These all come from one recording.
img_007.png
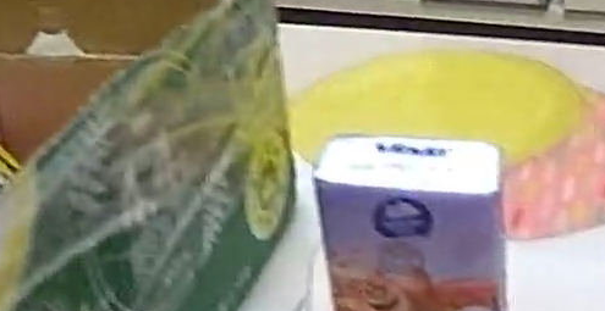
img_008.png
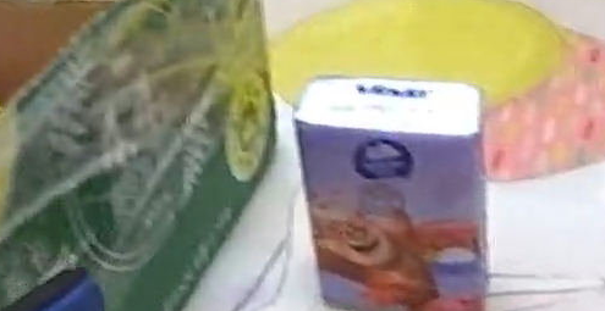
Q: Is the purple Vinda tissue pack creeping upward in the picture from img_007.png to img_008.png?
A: yes
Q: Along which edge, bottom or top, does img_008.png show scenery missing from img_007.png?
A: bottom
